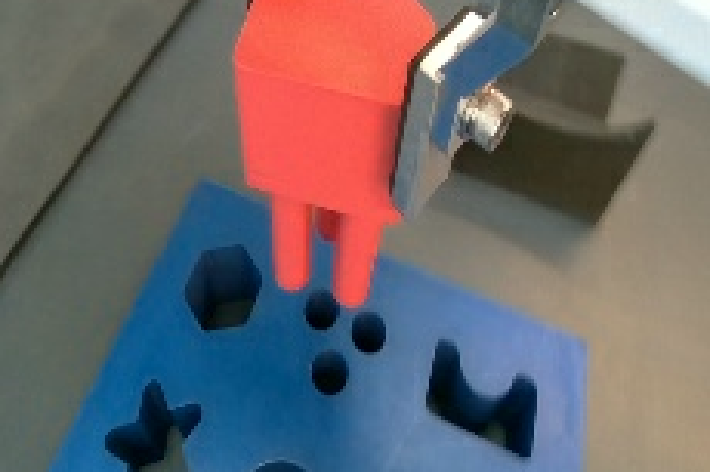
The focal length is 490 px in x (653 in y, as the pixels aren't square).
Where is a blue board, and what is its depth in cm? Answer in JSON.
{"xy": [433, 430], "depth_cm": 22.7}
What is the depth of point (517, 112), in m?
0.312
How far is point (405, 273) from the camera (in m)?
0.266
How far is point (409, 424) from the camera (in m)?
0.228
